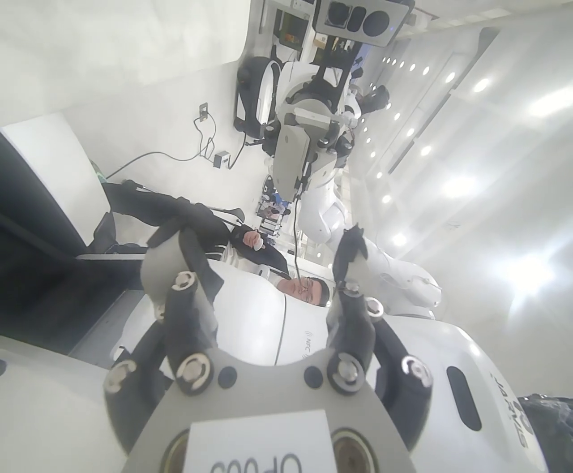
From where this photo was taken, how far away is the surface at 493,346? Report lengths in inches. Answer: The surface at 493,346 sits about 117.7 inches away.
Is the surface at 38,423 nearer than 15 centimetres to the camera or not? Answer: no
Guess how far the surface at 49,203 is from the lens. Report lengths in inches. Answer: It's 18.0 inches away.
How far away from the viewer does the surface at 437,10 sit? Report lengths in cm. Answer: About 424.3 centimetres.
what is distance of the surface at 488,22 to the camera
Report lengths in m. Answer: 3.940 metres.
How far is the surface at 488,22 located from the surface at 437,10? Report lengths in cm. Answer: ~100.5 centimetres
